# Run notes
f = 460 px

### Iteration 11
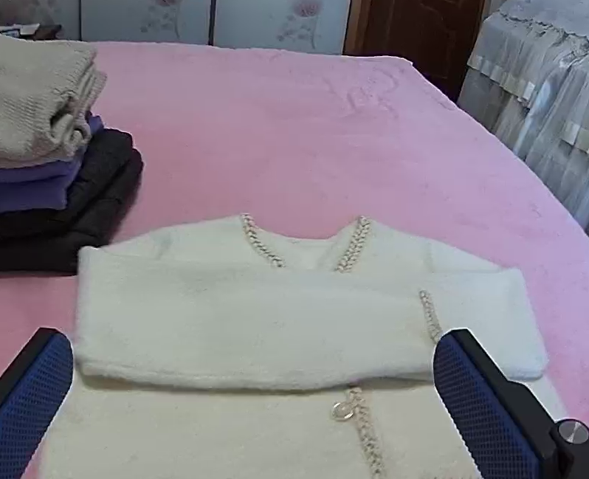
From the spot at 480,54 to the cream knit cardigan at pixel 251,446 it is 211.6 centimeters.
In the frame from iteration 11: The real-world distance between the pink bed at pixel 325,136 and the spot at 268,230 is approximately 39.3 centimeters.
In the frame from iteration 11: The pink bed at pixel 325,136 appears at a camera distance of 97.4 centimeters.

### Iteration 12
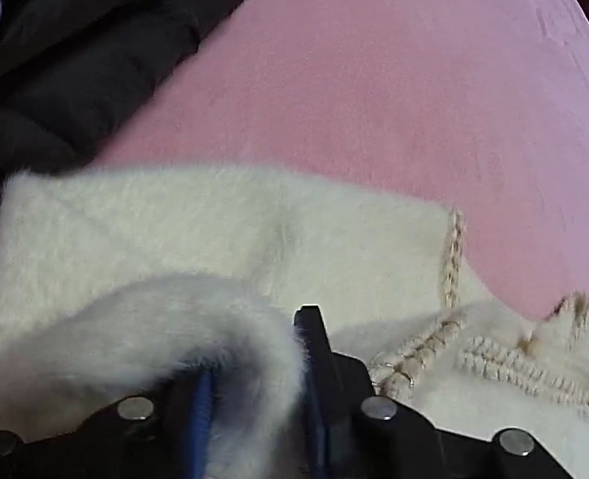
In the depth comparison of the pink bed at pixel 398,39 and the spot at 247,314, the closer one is the spot at 247,314.
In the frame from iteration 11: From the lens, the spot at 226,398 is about 41.3 centimeters away.
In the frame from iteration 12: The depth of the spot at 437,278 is 23.1 centimeters.
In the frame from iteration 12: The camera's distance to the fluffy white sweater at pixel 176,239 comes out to 17.0 centimeters.
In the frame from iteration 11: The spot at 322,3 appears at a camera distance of 210.9 centimeters.
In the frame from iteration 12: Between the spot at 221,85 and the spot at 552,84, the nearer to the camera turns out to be the spot at 221,85.
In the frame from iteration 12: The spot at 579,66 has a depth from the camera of 65.7 centimeters.
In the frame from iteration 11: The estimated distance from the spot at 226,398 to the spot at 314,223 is 34.4 centimeters.
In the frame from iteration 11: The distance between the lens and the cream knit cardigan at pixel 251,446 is 37.4 centimeters.
